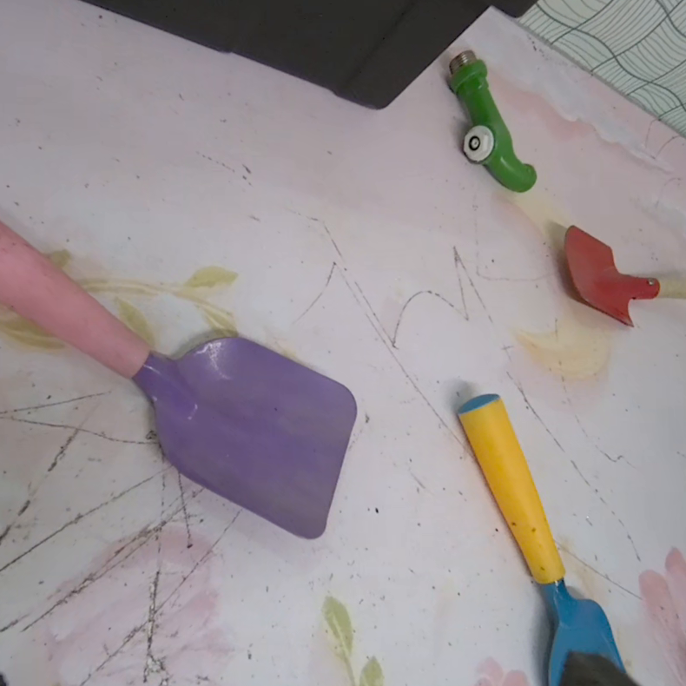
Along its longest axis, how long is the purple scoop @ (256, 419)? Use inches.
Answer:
4 in.
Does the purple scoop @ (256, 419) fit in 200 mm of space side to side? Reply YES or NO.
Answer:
YES.
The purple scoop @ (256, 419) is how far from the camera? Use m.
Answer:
0.27 m or so.
